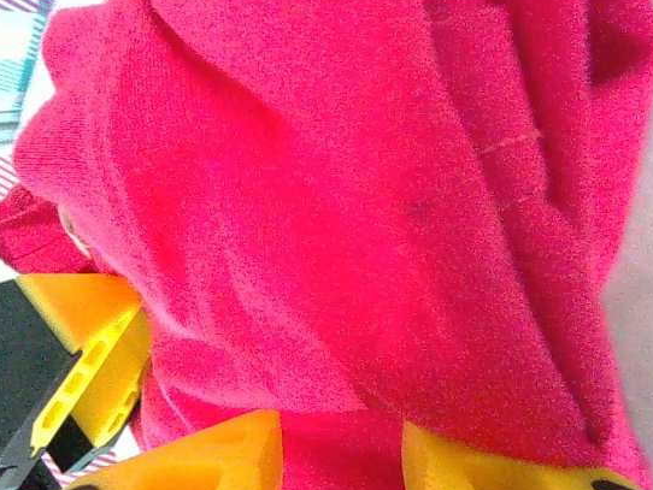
### Can you tell if the point at (104, 218) is more than 0.16m away from the camera? Answer in JSON.
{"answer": false}

### Which has the larger depth value, the point at (142, 146) or the point at (554, 51)? Answer in JSON.
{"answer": "point at (142, 146)"}

### How far does the point at (211, 435) lie from the point of view of this shot? In metres, please. A rough figure will do. Answer in JSON.
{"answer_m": 0.08}

